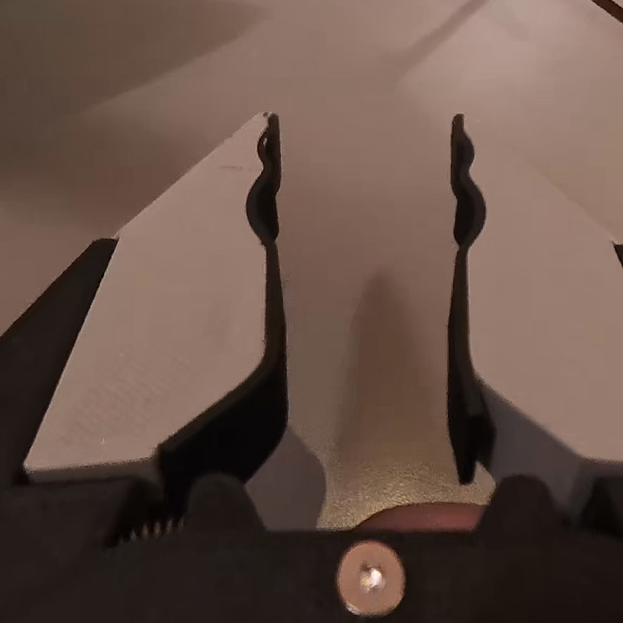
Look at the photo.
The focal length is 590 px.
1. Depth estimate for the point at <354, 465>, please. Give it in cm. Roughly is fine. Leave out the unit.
19
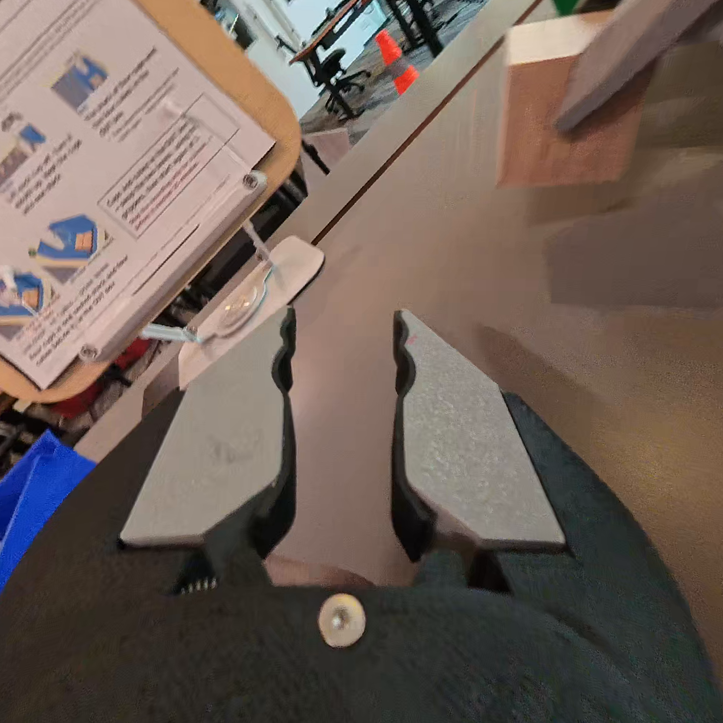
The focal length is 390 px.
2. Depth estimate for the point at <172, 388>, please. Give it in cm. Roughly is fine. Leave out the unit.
48
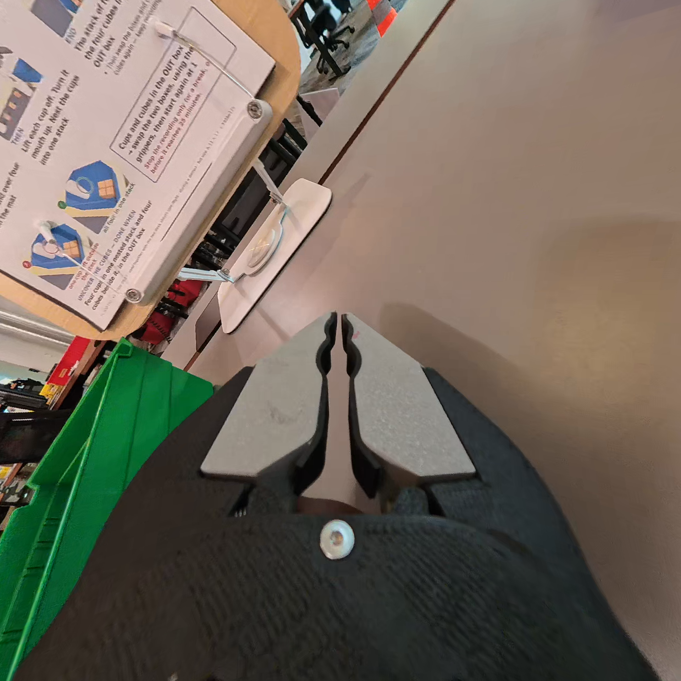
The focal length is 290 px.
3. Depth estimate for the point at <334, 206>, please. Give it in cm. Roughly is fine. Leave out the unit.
32
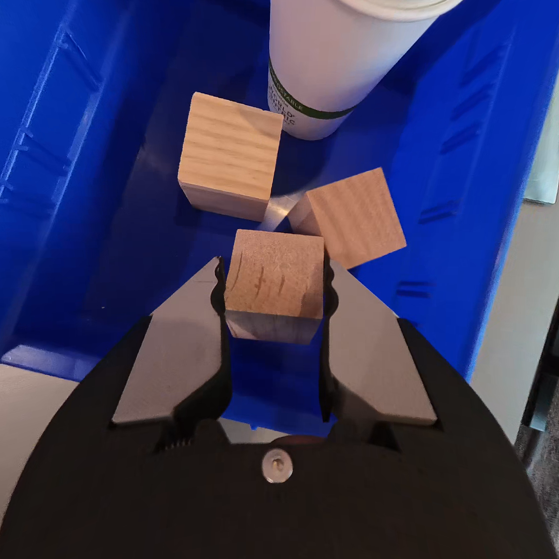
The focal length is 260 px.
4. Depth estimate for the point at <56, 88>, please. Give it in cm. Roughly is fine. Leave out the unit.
11
